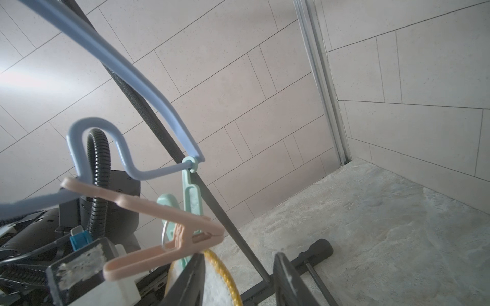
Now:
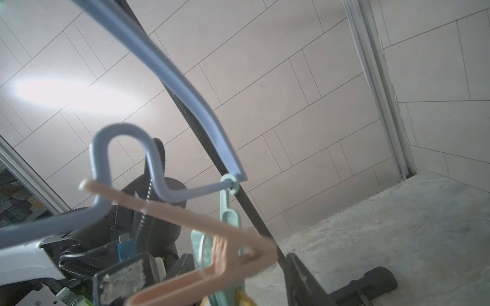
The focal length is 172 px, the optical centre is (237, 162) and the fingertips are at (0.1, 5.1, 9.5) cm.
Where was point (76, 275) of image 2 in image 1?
[18, 285]
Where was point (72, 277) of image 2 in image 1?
[12, 290]
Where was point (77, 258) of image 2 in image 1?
[19, 265]
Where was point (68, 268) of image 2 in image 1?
[7, 277]
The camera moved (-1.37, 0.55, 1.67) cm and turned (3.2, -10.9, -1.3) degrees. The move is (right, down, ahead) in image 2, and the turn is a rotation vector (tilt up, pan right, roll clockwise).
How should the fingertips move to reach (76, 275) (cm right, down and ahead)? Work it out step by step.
Same point in image 1: (18, 285)
Lens distortion: small
Corrected for the turn = (18, 285) rotated by (-3.2, 10.9, 1.3) degrees = (80, 271)
Shift in x = 80 - 76 = 4 px, too small to triangulate
Estimated depth ≈ 21.0 cm
Right of the camera ≈ -19.8 cm
Down from the camera ≈ 13.0 cm
Offset = (right, down, depth) - fingertips = (-19.8, 13.0, 21.0) - (0.1, 5.1, 9.5) = (-19.9, 7.9, 11.5) cm
Would the fingertips close on that exact spot? no
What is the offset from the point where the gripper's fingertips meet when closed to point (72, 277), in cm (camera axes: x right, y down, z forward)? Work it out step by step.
Same point in image 1: (12, 290)
Lens distortion: small
Corrected for the turn = (12, 290) rotated by (-3.2, 10.9, 1.3) degrees = (75, 275)
Shift in x = 75 - 72 = 3 px, too small to triangulate
Estimated depth ≈ 21.2 cm
Right of the camera ≈ -20.5 cm
Down from the camera ≈ 13.3 cm
Offset = (right, down, depth) - fingertips = (-20.5, 13.3, 21.2) - (0.1, 5.1, 9.5) = (-20.6, 8.2, 11.7) cm
Would the fingertips close on that exact spot? no
